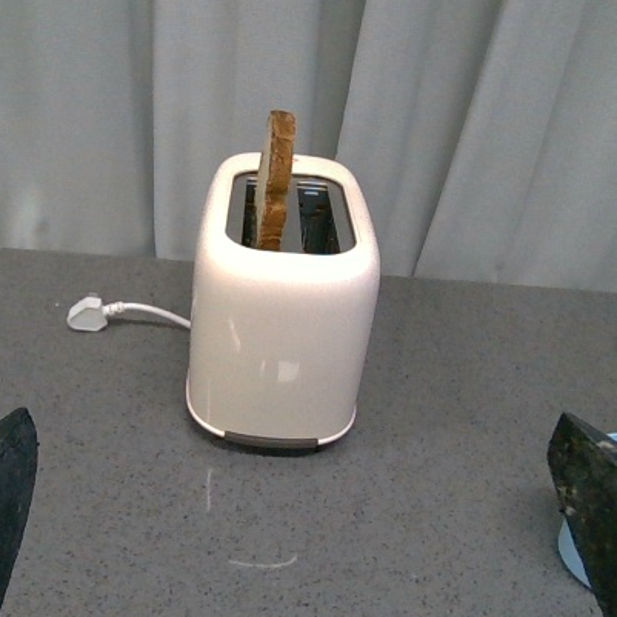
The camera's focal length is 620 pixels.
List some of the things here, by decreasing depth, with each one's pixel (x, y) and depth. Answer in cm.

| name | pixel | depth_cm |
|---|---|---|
| white power plug | [90, 314] | 58.7 |
| white toaster | [279, 340] | 40.9 |
| bread slice | [274, 174] | 38.0 |

